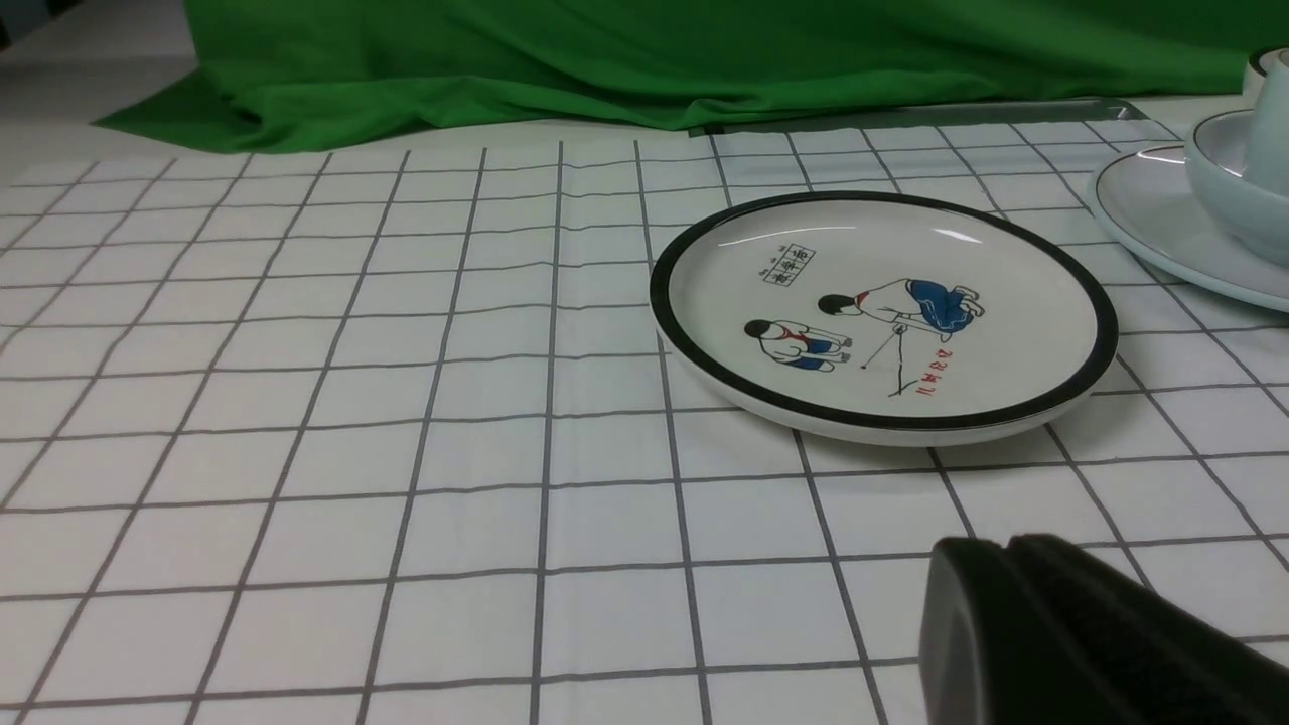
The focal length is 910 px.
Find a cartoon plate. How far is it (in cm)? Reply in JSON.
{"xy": [874, 313], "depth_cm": 39.4}
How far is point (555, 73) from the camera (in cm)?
59.0
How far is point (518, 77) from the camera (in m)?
0.592
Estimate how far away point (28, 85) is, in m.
0.652
